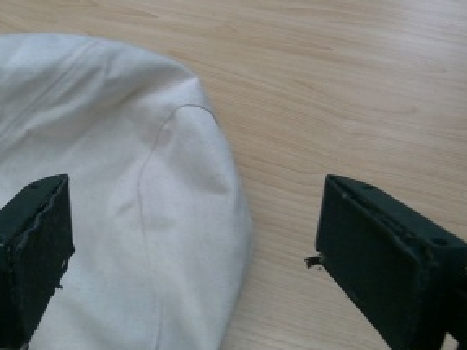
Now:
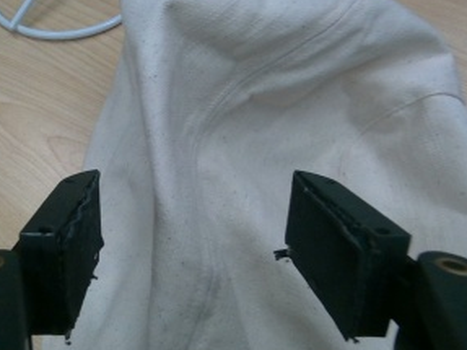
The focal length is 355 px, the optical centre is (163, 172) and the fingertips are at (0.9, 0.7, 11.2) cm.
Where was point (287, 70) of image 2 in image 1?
[51, 107]
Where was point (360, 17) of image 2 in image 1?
[95, 59]
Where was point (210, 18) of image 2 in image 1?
out of view
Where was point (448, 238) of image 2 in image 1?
[209, 215]
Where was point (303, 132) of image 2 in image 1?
[99, 155]
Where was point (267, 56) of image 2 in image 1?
[27, 98]
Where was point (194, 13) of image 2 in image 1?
out of view
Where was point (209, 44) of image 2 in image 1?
out of view
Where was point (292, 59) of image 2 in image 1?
[50, 97]
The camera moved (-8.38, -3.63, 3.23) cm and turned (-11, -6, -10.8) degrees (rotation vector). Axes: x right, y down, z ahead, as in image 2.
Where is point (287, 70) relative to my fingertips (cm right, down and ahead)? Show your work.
Match in image 1: (51, 107)
Lens distortion: small
With the camera's turn undone = (51, 107) rotated by (11, 6, 10.8) degrees = (106, 19)
Shift in x = 106 - 287 = -181 px
Pixels from centre = 106 - 163 = -57 px
Depth = (focal length * move right - pixels from centre * move ahead) / shift = (355 * (-8.38) - (-57) * 3.23) / (-181) = (-2974.9 - (-184.11)) / (-181) = -2790.79 / (-181) = 15.4 cm
Right of the camera = (x - centre x) * depth / focal length = (287 - 163) * 15.4 / 355 = 5.4 cm
Down from the camera = (y - centre y) * depth / focal length = (70 - 172) * 15.4 / 355 = -4.4 cm
From the fingertips = (right, down, depth) - fingertips = (5.4, -4.4, 15.4) - (0.9, 0.7, 11.2) = (4.5, -5.1, 4.2) cm
Is that point where the fingertips would close? no
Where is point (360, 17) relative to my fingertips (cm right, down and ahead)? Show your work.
Match in image 1: (95, 59)
Lens distortion: small
With the camera's turn undone = (95, 59) rotated by (11, 6, 10.8) degrees = (159, -28)
Shift in x = 159 - 360 = -201 px
Pixels from centre = 159 - 163 = -4 px
Depth = (focal length * move right - pixels from centre * move ahead) / shift = (355 * (-8.38) - (-4) * 3.23) / (-201) = (-2974.9 - (-12.92)) / (-201) = -2961.98 / (-201) = 14.7 cm
Right of the camera = (x - centre x) * depth / focal length = (360 - 163) * 14.7 / 355 = 8.2 cm
Down from the camera = (y - centre y) * depth / focal length = (17 - 172) * 14.7 / 355 = -6.4 cm
From the fingertips = (right, down, depth) - fingertips = (8.2, -6.4, 14.7) - (0.9, 0.7, 11.2) = (7.3, -7.1, 3.5) cm
Is that point where the fingertips would close? no
